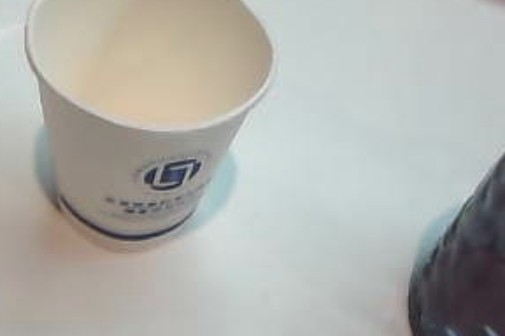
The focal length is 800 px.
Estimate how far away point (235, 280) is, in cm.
28.4
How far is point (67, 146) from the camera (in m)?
0.242
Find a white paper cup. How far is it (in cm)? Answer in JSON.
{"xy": [151, 62], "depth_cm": 28.5}
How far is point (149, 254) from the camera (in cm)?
28.7
